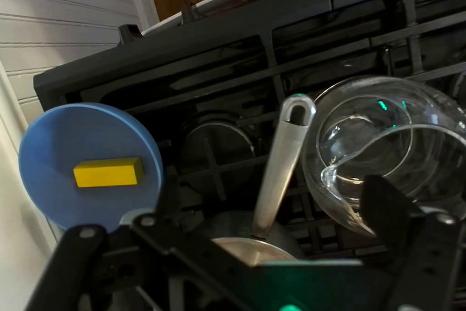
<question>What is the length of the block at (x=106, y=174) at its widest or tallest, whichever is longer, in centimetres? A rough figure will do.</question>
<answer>roughly 9 centimetres</answer>
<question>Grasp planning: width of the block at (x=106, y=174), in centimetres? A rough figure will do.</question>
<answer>roughly 3 centimetres</answer>
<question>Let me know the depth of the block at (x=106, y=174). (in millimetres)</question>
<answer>roughly 424 millimetres</answer>
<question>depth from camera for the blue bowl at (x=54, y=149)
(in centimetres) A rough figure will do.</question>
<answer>roughly 43 centimetres</answer>
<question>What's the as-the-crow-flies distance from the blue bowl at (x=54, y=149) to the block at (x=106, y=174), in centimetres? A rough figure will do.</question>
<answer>roughly 7 centimetres</answer>
